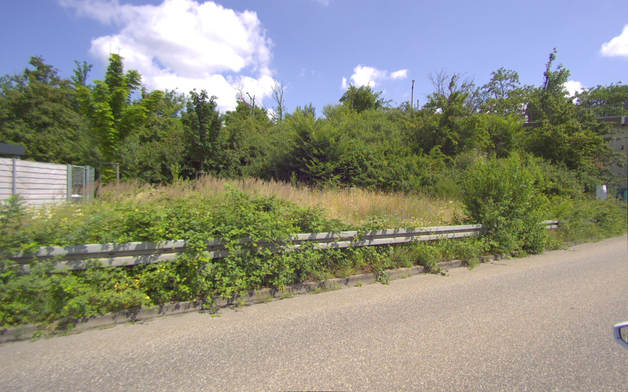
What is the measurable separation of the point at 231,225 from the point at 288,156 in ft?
55.0

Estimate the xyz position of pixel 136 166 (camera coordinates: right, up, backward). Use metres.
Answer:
(-13.20, 2.27, -23.65)

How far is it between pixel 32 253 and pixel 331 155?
17.4 metres

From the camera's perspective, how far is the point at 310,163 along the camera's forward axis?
2059 centimetres

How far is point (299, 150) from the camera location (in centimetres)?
2247

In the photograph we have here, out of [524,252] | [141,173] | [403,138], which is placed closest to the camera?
[524,252]

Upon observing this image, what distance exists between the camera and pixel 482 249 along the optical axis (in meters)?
8.72

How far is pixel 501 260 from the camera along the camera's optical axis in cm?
812

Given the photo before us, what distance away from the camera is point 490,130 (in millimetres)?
26117

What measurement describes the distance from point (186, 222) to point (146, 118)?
7955mm

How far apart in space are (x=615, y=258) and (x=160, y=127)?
34928 millimetres

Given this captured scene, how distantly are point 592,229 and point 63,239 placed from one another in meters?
17.7

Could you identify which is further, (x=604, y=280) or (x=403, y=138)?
(x=403, y=138)

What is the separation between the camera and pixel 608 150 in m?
25.6

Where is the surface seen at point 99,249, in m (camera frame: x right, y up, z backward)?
(-2.83, -0.64, -4.20)

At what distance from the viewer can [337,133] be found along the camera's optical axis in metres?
20.4

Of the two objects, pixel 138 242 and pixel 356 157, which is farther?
pixel 356 157

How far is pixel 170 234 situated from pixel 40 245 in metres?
1.48

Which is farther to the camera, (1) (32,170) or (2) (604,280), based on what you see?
(1) (32,170)

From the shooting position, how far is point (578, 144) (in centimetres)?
2178

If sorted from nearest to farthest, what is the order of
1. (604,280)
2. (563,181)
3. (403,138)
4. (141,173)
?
(604,280) → (563,181) → (141,173) → (403,138)

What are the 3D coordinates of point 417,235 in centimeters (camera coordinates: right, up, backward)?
(239, -84, -758)

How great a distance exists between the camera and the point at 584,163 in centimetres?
1898
